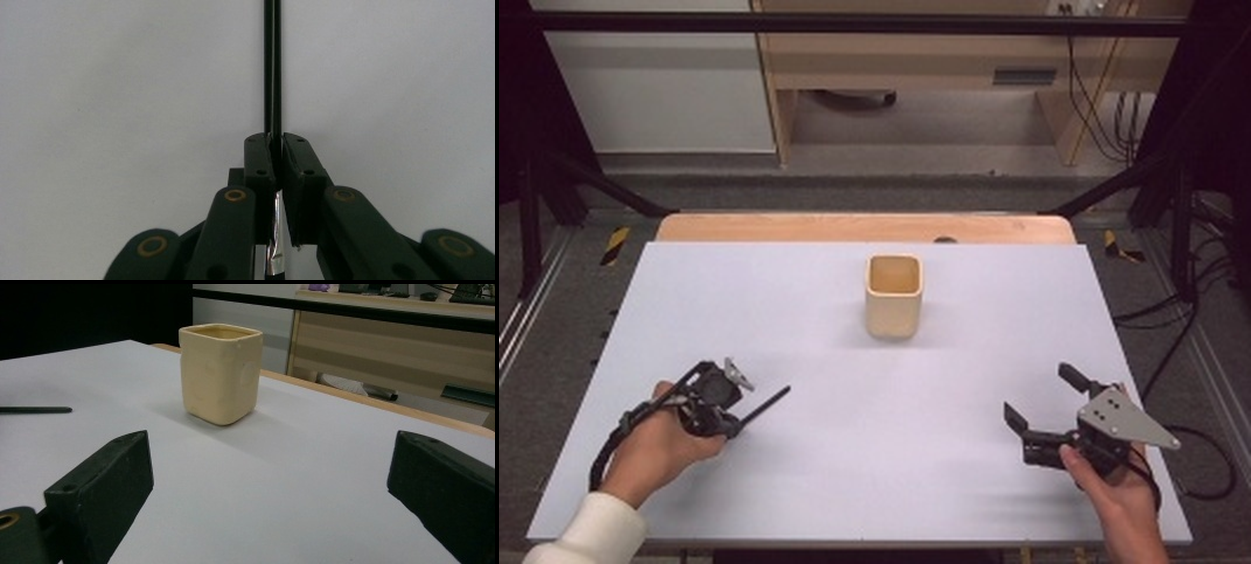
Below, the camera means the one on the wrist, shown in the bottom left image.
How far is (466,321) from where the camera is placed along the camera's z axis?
835 millimetres

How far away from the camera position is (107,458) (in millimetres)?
70

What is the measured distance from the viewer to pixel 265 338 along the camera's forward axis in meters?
1.58

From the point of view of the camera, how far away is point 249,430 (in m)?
0.32

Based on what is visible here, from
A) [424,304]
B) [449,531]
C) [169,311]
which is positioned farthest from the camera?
[169,311]

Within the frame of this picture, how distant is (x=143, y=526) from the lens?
7.37 inches

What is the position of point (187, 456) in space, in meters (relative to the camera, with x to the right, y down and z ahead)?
(-0.062, 0.035, 0.264)

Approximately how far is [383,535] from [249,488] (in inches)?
4.41

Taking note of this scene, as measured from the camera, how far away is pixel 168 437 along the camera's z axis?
29.3 cm

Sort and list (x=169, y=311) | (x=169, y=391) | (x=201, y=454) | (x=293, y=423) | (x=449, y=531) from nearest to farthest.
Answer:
(x=449, y=531)
(x=201, y=454)
(x=293, y=423)
(x=169, y=391)
(x=169, y=311)

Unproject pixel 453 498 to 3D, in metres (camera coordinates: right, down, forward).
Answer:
(0.057, 0.020, 0.069)

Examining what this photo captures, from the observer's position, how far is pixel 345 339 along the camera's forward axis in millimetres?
1344

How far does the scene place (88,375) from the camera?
0.45m

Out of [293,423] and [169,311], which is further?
[169,311]

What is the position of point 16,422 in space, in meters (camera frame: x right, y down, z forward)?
(-0.276, -0.002, 0.302)

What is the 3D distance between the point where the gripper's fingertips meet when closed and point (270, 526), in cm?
11.0

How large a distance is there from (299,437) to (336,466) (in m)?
0.06

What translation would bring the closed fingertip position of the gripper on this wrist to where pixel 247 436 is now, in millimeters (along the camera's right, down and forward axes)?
(-8, 8, 194)

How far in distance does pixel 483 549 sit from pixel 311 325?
1493 mm

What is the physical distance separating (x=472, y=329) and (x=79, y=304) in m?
1.56

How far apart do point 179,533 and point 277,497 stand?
0.09 metres

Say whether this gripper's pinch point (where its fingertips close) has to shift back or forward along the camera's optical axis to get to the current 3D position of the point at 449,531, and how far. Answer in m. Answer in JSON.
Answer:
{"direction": "back", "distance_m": 0.042}

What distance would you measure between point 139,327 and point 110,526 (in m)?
1.60

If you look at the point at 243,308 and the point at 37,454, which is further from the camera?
the point at 243,308

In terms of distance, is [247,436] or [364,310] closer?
[247,436]

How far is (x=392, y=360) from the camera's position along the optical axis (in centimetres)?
126.4

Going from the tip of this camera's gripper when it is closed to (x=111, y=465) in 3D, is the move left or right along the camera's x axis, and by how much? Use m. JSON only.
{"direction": "left", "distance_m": 0.045}
